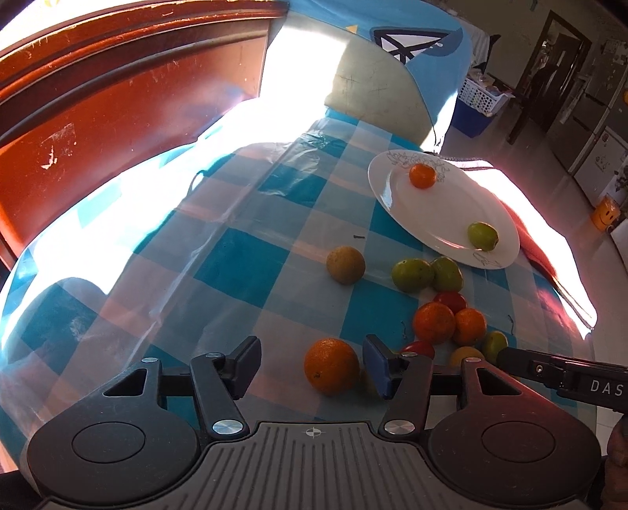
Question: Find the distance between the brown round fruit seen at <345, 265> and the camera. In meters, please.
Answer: 0.210 m

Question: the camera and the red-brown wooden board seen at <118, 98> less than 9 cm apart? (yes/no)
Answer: no

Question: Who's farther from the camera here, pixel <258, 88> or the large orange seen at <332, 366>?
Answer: pixel <258, 88>

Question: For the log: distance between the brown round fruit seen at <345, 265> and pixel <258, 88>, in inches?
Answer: 15.4 in

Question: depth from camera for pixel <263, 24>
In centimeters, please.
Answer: 30.9 cm

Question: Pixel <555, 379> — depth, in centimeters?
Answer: 13.8 cm

